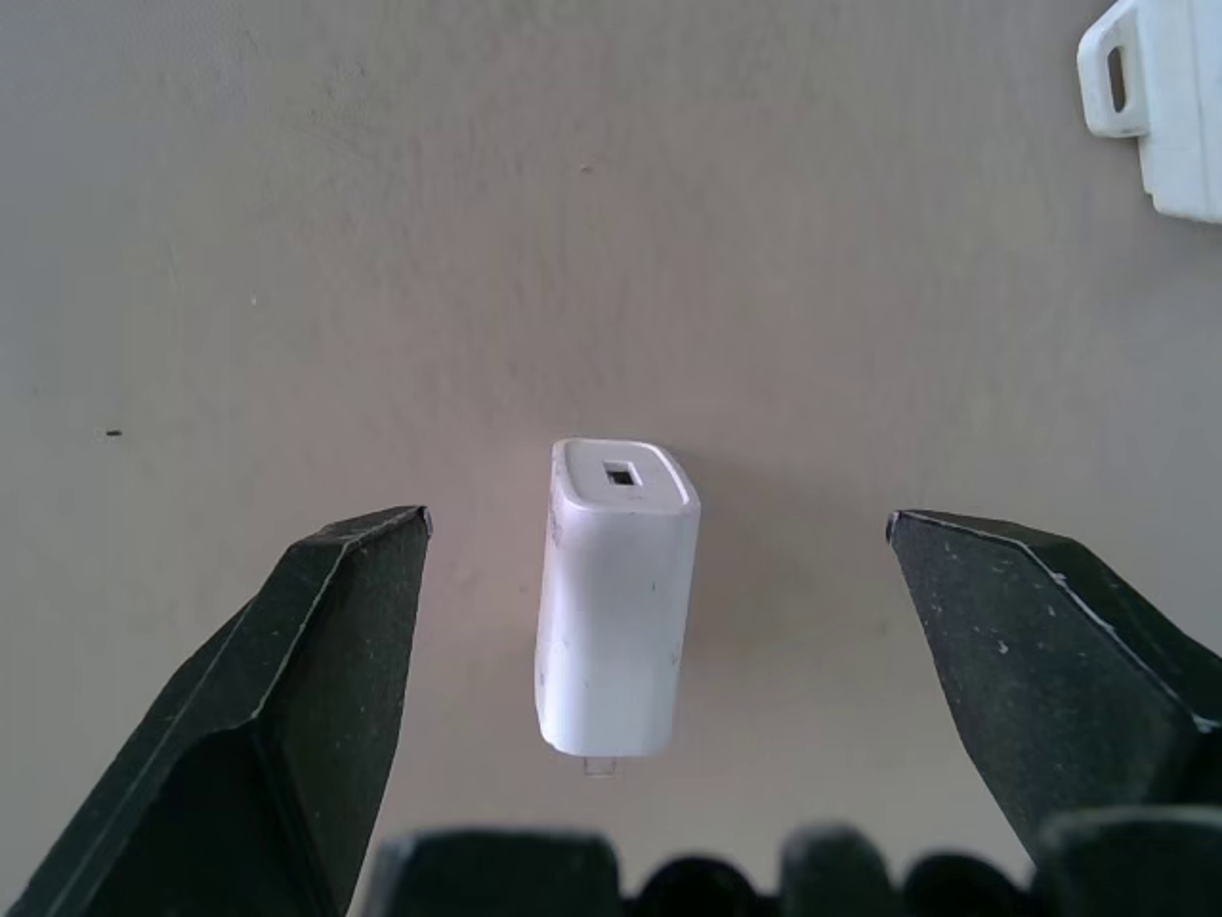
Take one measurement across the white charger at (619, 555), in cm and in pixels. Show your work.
Real size ≈ 5.7 cm
Opposite edges: (603, 758), (629, 442)
Size in pixels = √((629 - 603)² + (758 - 442)²) = 317 px
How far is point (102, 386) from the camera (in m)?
0.135
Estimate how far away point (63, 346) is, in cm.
13.2
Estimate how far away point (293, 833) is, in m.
0.062
